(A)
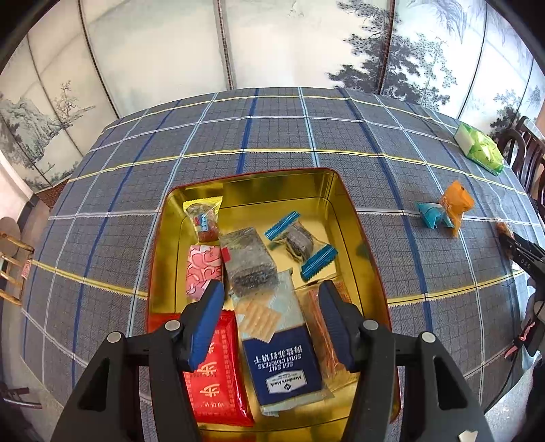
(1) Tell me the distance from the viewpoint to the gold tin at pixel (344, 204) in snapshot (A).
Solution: about 7.4 inches
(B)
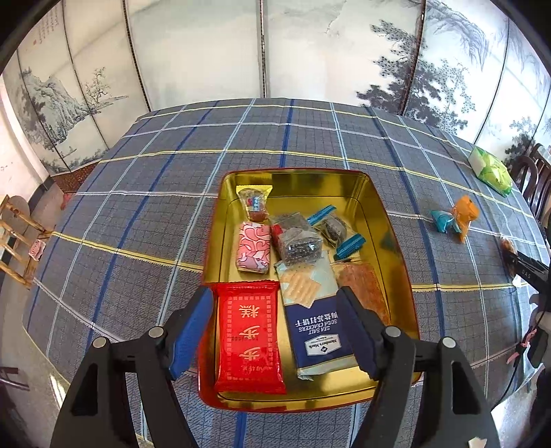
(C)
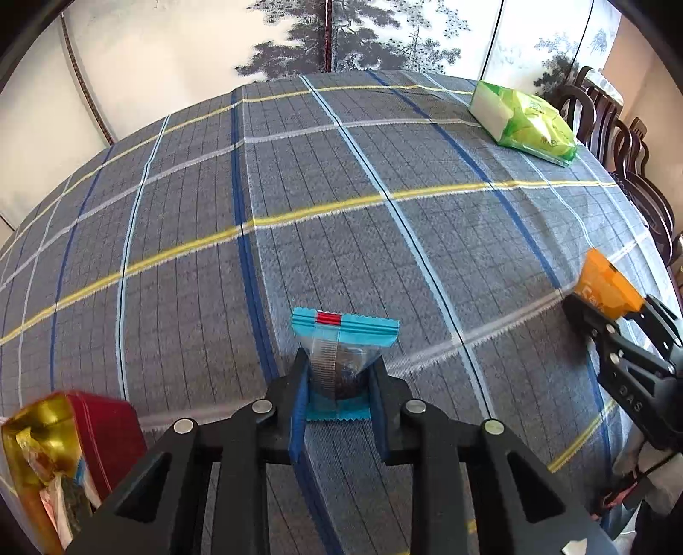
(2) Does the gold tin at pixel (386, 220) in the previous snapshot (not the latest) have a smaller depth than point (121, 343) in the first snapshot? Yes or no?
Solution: no
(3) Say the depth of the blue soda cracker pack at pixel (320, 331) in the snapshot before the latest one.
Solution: about 6.6 inches
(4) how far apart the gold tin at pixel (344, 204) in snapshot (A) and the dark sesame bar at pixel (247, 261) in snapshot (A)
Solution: about 4.1 inches
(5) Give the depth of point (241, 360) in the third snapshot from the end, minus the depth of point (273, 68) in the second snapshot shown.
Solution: -15.6 inches
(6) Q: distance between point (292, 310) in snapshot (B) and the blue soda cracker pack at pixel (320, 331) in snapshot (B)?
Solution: about 1.3 inches
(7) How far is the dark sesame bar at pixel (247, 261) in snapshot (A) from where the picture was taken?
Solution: about 6.1 inches
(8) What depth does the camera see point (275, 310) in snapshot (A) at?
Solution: about 6.4 inches
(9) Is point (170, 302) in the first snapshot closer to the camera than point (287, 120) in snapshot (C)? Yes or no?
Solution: yes
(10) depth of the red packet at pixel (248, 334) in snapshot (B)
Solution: about 6.7 inches
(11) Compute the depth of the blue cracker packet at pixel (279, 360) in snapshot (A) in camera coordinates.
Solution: about 5.5 inches
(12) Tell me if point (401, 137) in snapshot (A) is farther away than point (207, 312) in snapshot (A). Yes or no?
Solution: yes
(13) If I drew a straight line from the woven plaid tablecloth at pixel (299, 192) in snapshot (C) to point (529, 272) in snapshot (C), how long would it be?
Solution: about 7.0 inches
